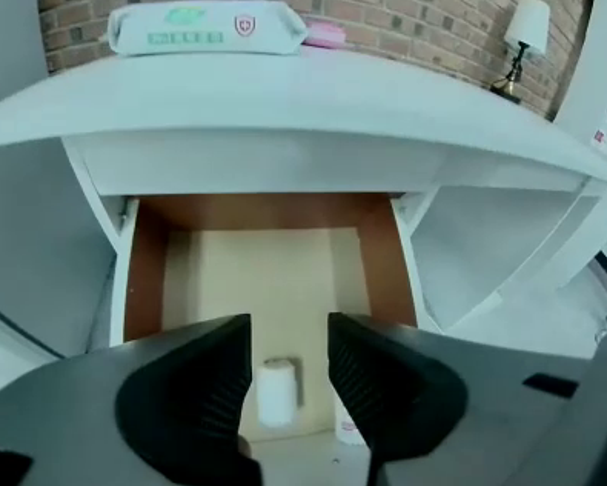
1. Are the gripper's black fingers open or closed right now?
The gripper is open, with a clear gap between its fingers.
2. Camera distance of the small white bottle at pixel (278, 392)? A rough figure will do.
0.23 meters.
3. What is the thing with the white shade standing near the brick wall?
It is a small table lamp.
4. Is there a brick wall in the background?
Yes, behind the desk.
